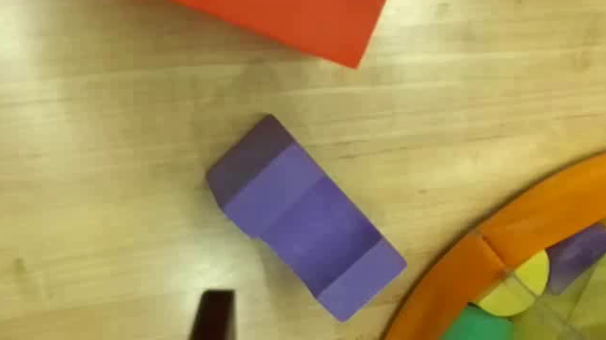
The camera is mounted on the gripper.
Q1. Sanity check: how long is the purple notched block at pixel [311, 222] really (mm)?
A1. 85 mm.

Q2. Judging by the image, how wide do you think the purple notched block at pixel [311, 222] is (mm)?
A2. 35 mm.

Q3. Estimate depth: the purple notched block at pixel [311, 222]. In mm, please.
A3. 276 mm.

